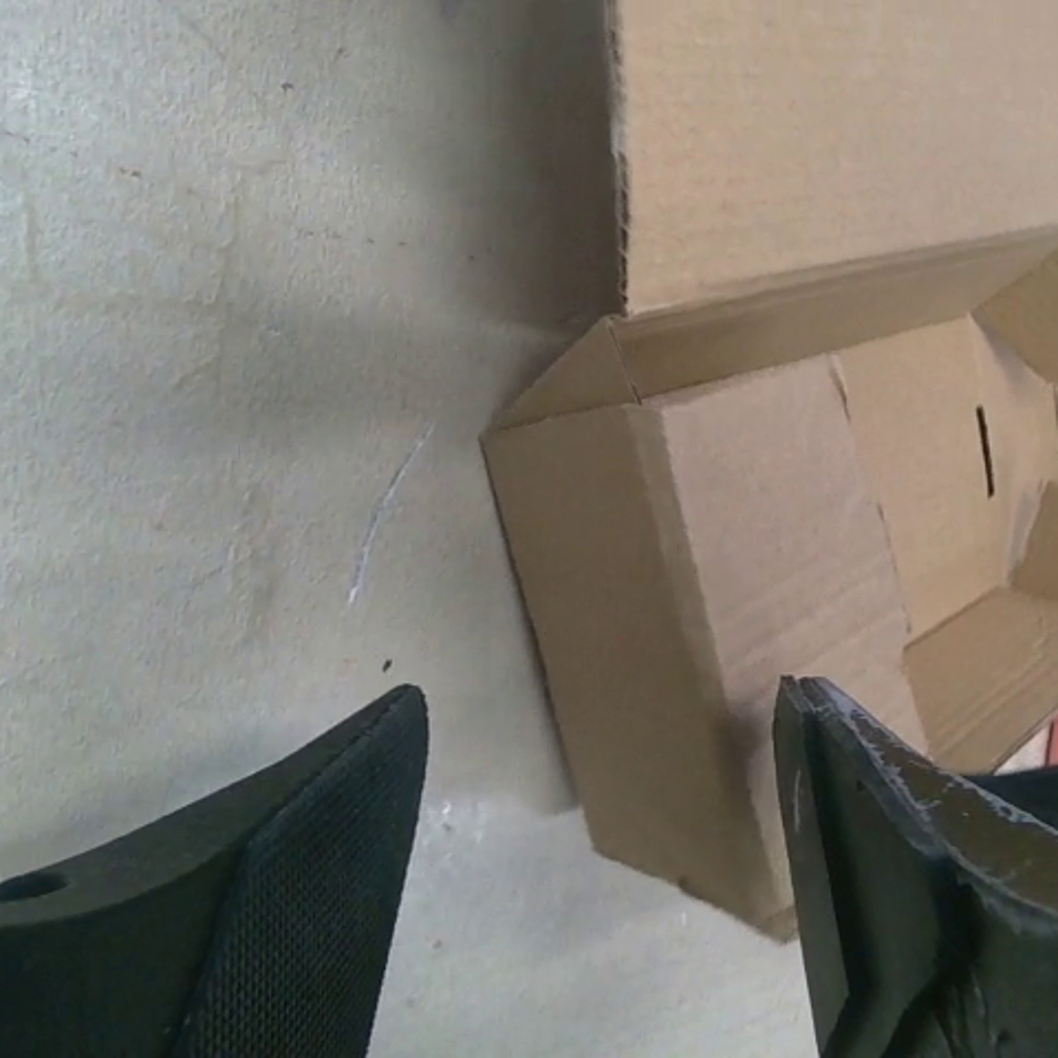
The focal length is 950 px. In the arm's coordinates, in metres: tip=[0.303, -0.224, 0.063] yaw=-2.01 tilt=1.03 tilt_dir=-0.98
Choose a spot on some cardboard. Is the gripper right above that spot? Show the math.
Cardboard: pixel (854, 472)
Where the gripper would land: (451, 655)
Gap right in the image ≈ 0.048 m
Gap up in the image ≈ 0.037 m
Image right, in the arm's axes = (cos(yaw), sin(yaw)) = (cos(-2.01), sin(-2.01)) = (-0.425, -0.905)
Image up, in the arm's axes = (-sin(yaw), cos(yaw)) = (0.905, -0.425)
Move = gap right × image right + gap up × image up = 0.048 × (-0.425, -0.905) + 0.037 × (0.905, -0.425) = (0.013, -0.059) m
Goal = tip + move = (0.303, -0.224) + (0.013, -0.059) = (0.316, -0.283) m
Length of the move = √(0.013² + (-0.059)²) = 0.060 m
Lined up (within 0.02 m)? 0.060 ≥ 0.02, so no
